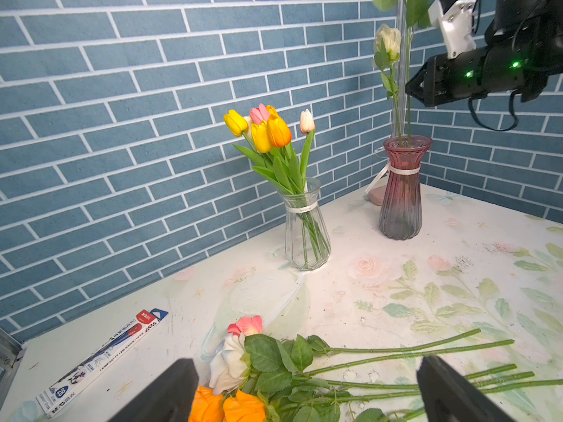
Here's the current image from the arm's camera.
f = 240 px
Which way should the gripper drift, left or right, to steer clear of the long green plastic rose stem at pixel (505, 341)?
left

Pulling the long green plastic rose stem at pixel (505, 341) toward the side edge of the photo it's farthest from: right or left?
left

